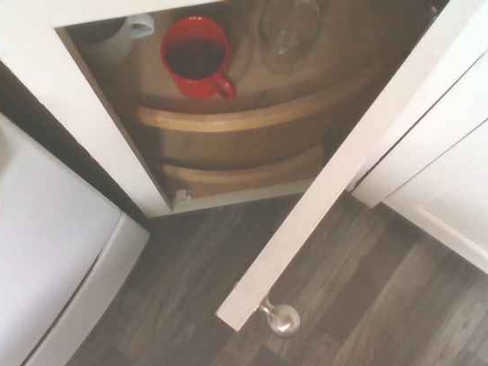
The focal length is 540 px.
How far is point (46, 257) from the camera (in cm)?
71.7
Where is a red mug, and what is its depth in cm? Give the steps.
Position in the image: (196, 48)
Endpoints: (164, 63), (229, 54)
Span in the image = √((229 − 164)² + (63 − 54)²) = 66 px
True span ≈ 8.5 cm
Distance = focal length × true span / span in the image = 540 × 8.5 / 66 = 69.5 cm
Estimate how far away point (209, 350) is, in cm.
112.8
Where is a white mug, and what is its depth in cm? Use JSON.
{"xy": [102, 46], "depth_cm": 70.7}
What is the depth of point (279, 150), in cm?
106.6
